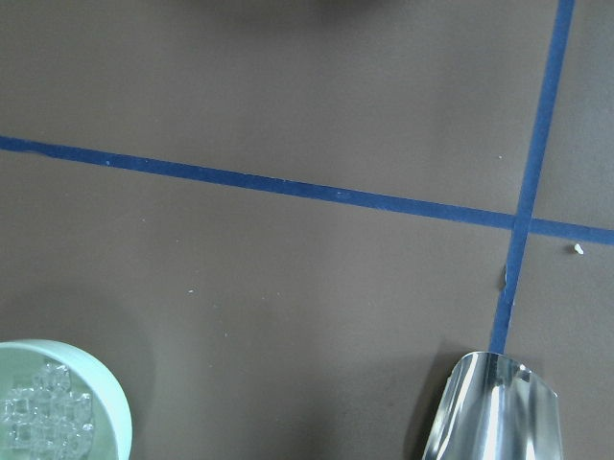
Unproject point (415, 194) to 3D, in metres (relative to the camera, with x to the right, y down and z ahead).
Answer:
(0.073, -0.023, 0.299)

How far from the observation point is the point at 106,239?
31.8 centimetres

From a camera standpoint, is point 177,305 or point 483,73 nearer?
point 483,73

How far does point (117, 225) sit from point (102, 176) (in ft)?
0.119

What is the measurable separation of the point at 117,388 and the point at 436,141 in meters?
0.273

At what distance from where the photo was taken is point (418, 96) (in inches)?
11.62

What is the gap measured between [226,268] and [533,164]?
219mm

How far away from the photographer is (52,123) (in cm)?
31.6

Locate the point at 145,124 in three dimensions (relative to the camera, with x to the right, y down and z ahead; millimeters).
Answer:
(-114, -73, 311)

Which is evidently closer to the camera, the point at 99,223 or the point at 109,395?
the point at 109,395

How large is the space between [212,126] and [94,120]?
8.5 cm

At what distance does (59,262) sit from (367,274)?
22.2 centimetres

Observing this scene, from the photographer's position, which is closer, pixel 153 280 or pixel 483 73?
pixel 483 73

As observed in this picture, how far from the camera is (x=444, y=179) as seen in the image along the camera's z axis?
0.975 ft

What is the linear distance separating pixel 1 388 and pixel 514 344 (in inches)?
14.19

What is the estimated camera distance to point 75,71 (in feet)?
1.026

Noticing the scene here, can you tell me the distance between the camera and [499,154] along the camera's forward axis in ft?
0.963

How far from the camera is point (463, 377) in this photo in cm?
29.5

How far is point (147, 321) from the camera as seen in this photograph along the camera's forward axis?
1.048 ft

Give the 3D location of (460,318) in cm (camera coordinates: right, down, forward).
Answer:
(10.4, 6.1, 30.2)

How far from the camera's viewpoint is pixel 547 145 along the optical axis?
0.954 ft
